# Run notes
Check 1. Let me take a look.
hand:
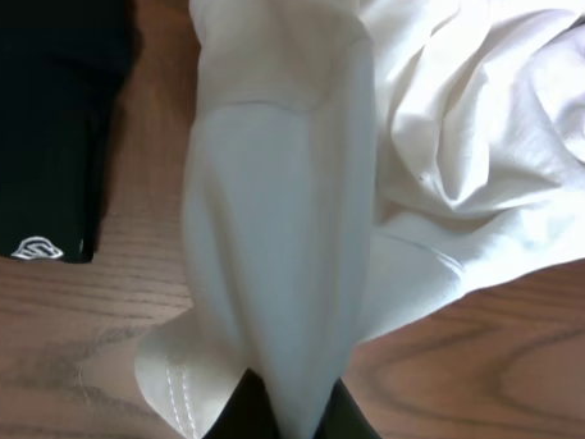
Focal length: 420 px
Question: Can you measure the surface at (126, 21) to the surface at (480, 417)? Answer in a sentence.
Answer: Going straight from the surface at (126, 21) to the surface at (480, 417) covers 359 mm.

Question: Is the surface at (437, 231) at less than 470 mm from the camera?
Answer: yes

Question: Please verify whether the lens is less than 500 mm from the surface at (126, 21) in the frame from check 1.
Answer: yes

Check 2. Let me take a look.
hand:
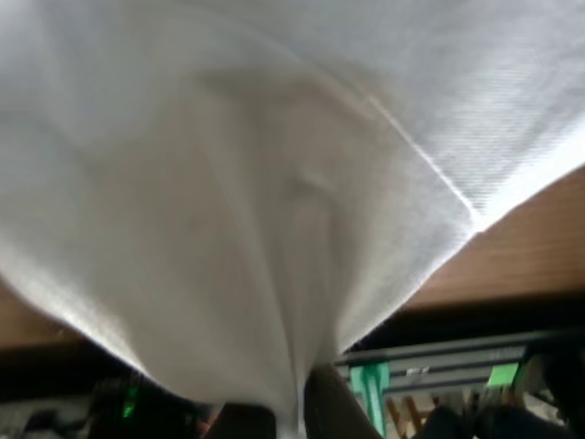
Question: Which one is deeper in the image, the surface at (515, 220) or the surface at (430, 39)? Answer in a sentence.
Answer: Of the surface at (430, 39) and the surface at (515, 220), the one with the larger depth is the surface at (515, 220).

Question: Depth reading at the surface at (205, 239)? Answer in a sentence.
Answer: The camera sees the surface at (205, 239) at a depth of 158 mm.

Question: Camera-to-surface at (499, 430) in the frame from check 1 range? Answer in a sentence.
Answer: The surface at (499, 430) in the frame from check 1 lies at roughly 312 mm from the camera.

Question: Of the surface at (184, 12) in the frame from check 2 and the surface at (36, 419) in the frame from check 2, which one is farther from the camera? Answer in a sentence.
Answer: From the camera's viewpoint, the farther of the surface at (36, 419) in the frame from check 2 and the surface at (184, 12) in the frame from check 2 is the surface at (184, 12) in the frame from check 2.

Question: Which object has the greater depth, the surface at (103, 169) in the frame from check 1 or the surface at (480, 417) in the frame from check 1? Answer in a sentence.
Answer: For the surface at (103, 169) in the frame from check 1 versus the surface at (480, 417) in the frame from check 1, the deeper object is the surface at (480, 417) in the frame from check 1.

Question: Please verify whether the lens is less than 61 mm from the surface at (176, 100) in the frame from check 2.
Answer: no

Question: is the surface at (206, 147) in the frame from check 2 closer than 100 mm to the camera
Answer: no

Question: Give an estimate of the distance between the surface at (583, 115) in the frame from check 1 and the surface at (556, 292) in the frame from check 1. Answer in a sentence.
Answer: The surface at (583, 115) in the frame from check 1 and the surface at (556, 292) in the frame from check 1 are 132 mm apart.

